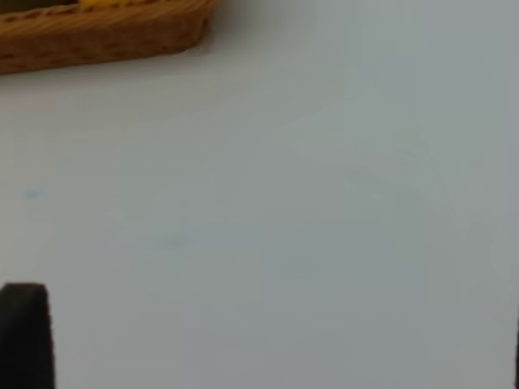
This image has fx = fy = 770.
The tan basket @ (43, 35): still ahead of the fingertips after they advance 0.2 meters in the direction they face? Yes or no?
yes

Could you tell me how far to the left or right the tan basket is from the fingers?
left 0.133 meters

